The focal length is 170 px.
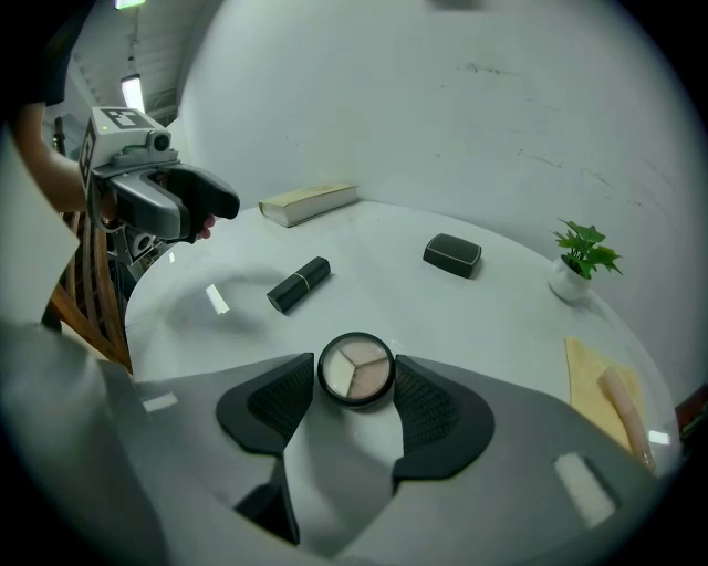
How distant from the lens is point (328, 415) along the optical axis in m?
0.09

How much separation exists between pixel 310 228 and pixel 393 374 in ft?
0.97

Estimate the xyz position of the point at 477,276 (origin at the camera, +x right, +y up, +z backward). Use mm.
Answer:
(154, 2, -182)

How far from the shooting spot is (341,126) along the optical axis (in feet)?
1.16

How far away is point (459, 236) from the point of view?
0.27 meters

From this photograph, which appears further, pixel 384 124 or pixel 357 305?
pixel 384 124

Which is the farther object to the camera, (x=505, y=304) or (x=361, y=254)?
(x=361, y=254)

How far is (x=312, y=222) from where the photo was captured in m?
0.34

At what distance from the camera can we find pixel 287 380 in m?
0.07

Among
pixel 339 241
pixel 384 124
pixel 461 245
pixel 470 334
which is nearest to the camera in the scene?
pixel 470 334

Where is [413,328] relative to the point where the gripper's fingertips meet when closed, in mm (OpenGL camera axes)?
(59, 9, -32)

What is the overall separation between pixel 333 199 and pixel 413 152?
0.21m

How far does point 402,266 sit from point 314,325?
12.7 centimetres

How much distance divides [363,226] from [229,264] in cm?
24.7

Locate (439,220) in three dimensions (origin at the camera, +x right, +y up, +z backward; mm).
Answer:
(179, 122, -318)

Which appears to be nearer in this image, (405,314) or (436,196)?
(405,314)

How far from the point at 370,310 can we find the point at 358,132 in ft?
1.44

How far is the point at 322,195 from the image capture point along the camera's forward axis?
35.2 centimetres

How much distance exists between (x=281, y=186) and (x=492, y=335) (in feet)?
2.66

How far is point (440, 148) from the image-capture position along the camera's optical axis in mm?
269

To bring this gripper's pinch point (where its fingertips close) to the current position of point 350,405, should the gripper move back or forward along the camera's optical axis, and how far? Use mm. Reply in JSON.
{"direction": "back", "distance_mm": 22}

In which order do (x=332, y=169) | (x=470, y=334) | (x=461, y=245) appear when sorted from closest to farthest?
(x=470, y=334) → (x=461, y=245) → (x=332, y=169)

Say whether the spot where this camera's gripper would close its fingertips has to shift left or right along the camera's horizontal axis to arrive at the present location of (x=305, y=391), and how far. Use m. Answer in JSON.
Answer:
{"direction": "left", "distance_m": 0.021}

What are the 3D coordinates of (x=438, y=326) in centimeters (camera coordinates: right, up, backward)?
(7.5, -4.3, -13.7)

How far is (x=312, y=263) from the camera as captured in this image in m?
0.19

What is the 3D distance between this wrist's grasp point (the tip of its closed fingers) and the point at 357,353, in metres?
0.01

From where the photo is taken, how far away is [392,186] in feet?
1.25
